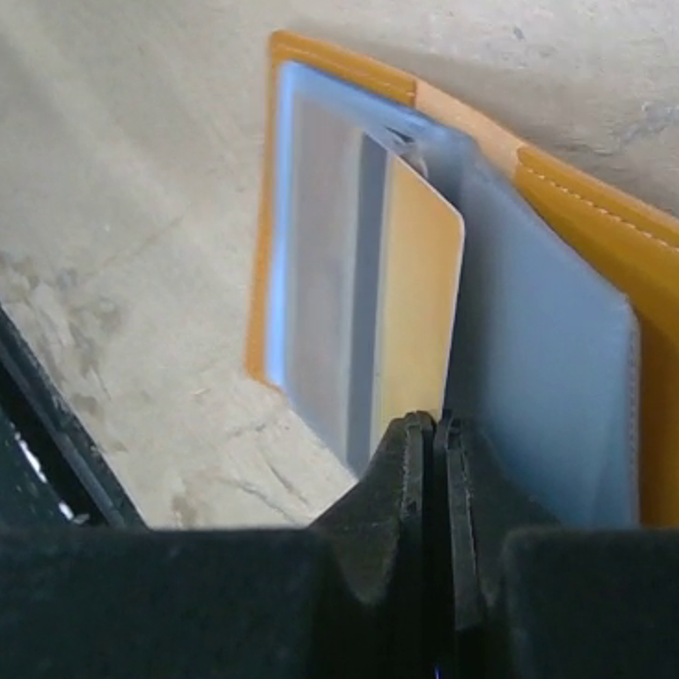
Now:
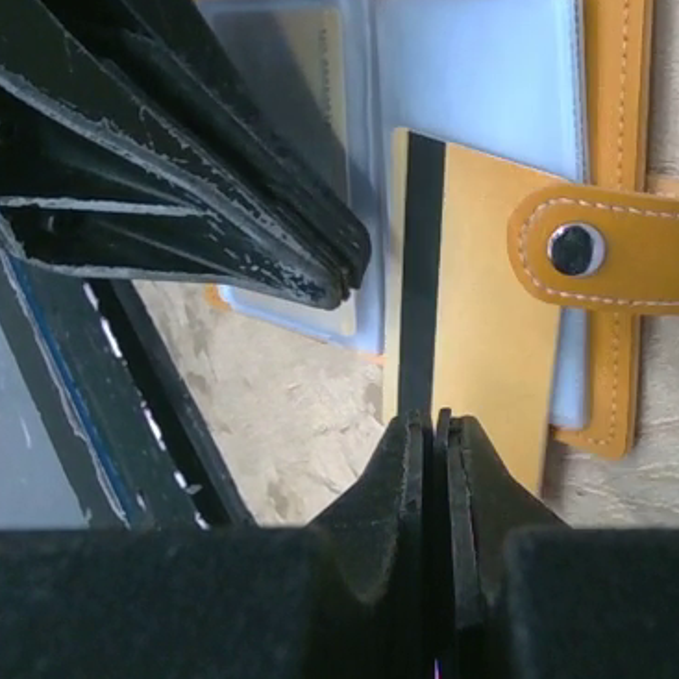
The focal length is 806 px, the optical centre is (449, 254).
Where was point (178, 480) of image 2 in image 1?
[63, 511]
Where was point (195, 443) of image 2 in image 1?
[78, 471]
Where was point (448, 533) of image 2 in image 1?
on the gripper
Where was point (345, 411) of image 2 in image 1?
[260, 408]
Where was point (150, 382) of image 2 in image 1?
[24, 414]
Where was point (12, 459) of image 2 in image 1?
out of view
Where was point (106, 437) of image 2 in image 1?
out of view
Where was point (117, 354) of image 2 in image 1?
out of view
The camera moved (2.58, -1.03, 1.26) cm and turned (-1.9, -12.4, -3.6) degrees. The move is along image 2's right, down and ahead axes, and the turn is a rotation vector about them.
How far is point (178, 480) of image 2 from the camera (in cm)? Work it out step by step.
In image 1: (63, 511)
Lens distortion: small
Corrected for the turn = (63, 511) rotated by (1.9, 12.4, 3.6) degrees = (250, 446)
Disparity in x = 250 − 178 = 72 px
Pixels from centre = 250 − 449 = -199 px
Depth = (focal length × move right − pixels from centre × move ahead) ÷ disparity = (806 × 2.58 − (-199) × 1.26) ÷ 72 = (2079.48 − (-250.74)) ÷ 72 = 2330.22 ÷ 72 = 32.4 cm
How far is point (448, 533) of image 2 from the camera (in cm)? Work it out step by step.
In image 1: it moves with the camera, so can't triangulate
Estimated depth ≈ 8.7 cm
